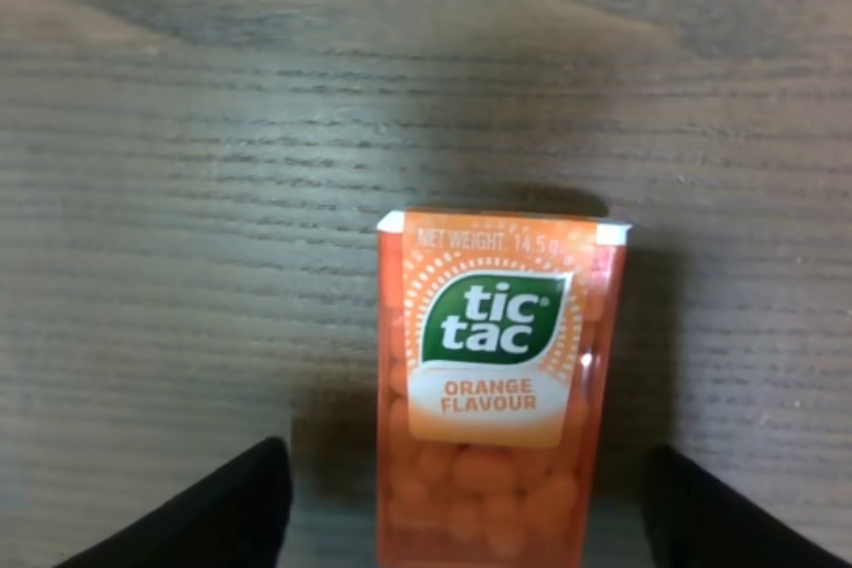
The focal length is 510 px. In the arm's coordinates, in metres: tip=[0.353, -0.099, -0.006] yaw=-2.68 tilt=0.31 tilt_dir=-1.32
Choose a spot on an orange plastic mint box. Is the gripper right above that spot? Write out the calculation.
Orange plastic mint box: pixel (499, 393)
Going straight down, the gripper lands at: (457, 474)
Gap right in the image ≈ 0.007 m
Gap up in the image ≈ 0.021 m
Image right, in the arm's axes = (cos(yaw), sin(yaw)) = (cos(-2.68), sin(-2.68)) = (-0.895, -0.445)
Image up, in the arm's axes = (-sin(yaw), cos(yaw)) = (0.445, -0.895)
Move = gap right × image right + gap up × image up = 0.007 × (-0.895, -0.445) + 0.021 × (0.445, -0.895) = (0.003, -0.022) m
Goal = tip + move = (0.353, -0.099) + (0.003, -0.022) = (0.356, -0.121) m
Length of the move = √(0.003² + (-0.022)²) = 0.022 m
Lined up (within 0.02 m)? 0.022 ≥ 0.02, so no
